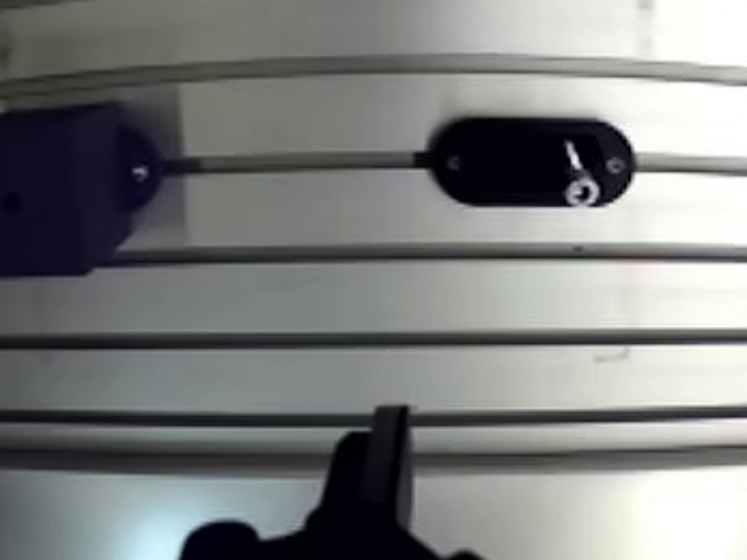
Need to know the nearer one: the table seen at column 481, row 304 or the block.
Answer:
Pretty sure it's the block.
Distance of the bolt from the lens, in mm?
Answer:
That's 412 mm.
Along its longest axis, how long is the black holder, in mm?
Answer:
Looks like 110 mm.
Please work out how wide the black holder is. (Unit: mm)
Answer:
It measures about 45 mm.
